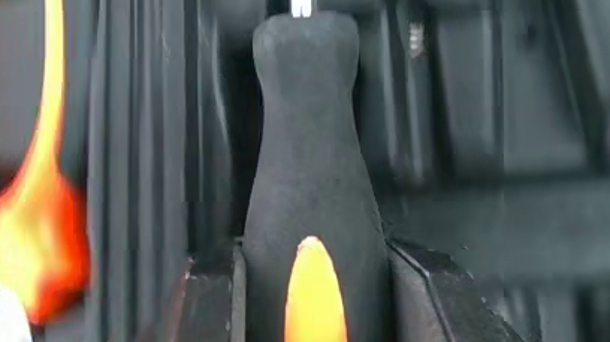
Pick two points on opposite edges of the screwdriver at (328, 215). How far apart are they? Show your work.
Real size ≈ 1.9 cm
Edges: (247, 218), (379, 214)
Size in pixels = √((379 − 247)² + (218 − 214)²) = 132 px
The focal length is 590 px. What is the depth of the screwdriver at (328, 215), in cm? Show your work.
Distance = focal length × real size ÷ size in pixels = 590 × 1.9 ÷ 132 = 8.5 cm
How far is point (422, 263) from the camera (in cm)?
7.8
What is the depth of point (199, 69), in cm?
11.3
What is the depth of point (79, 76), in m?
0.118
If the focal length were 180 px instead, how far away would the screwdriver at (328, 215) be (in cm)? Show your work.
Distance = focal length × real size ÷ size in pixels = 180 × 1.9 ÷ 132 = 2.6 cm
